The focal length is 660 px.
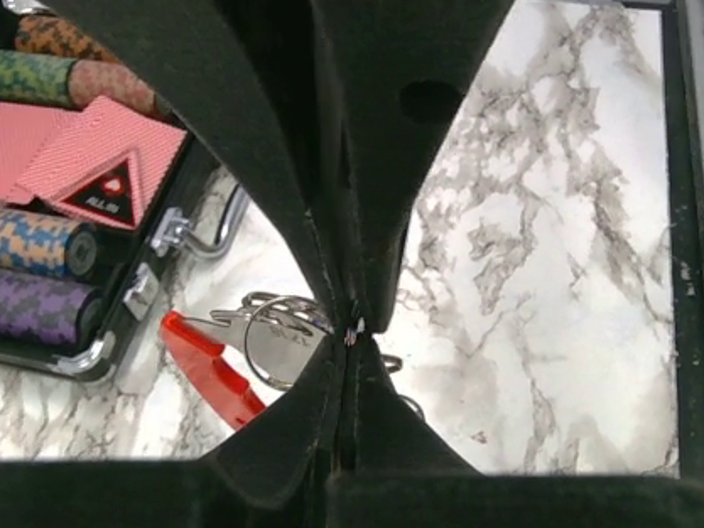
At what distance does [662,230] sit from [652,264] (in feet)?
0.099

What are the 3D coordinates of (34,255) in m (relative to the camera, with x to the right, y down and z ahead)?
(-0.191, -0.005, 0.405)

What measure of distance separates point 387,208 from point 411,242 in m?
0.344

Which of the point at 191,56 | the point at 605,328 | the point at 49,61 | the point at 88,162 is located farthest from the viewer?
the point at 49,61

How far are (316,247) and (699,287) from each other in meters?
0.373

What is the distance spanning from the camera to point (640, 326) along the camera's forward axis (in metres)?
0.397

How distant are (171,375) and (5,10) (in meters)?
0.357

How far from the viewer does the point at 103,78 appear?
19.22 inches

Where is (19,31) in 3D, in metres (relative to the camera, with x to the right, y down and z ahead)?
(-0.261, -0.183, 0.529)

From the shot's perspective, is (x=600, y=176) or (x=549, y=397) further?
(x=600, y=176)

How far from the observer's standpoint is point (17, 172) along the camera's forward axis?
1.530ft

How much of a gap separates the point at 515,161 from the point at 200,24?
0.437 meters

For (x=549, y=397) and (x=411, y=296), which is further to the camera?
(x=411, y=296)

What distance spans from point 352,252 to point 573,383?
294mm

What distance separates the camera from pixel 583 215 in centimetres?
44.8

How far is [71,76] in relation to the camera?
1.614ft

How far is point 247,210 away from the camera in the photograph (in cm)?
46.8

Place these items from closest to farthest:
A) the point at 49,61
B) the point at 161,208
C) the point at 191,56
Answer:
the point at 191,56
the point at 161,208
the point at 49,61

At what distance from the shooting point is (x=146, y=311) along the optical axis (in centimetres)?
42.5

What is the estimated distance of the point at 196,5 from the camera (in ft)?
0.211

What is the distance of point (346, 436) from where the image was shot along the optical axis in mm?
91

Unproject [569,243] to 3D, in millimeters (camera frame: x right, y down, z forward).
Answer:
(145, -13, 435)
